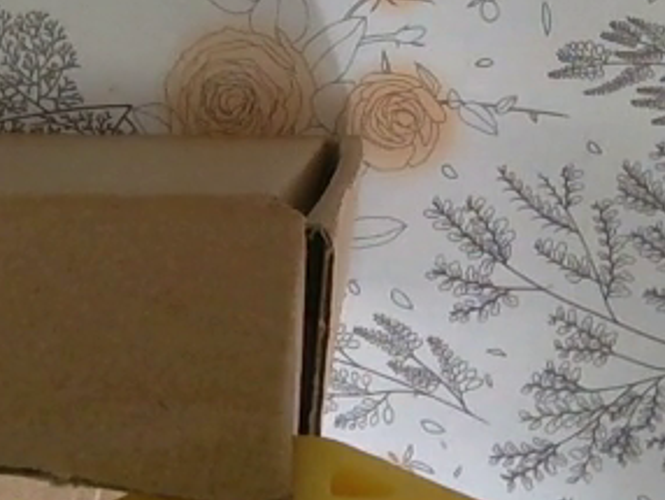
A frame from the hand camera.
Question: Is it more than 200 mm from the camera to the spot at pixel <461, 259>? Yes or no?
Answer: Yes

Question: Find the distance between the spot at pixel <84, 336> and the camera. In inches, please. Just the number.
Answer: 3.5

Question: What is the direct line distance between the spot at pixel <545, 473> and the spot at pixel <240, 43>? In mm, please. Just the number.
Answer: 143

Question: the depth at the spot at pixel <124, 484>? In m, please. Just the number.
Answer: 0.082

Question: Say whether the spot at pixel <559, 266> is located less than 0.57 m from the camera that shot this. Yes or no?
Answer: Yes

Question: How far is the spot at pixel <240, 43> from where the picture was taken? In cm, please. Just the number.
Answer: 23.7

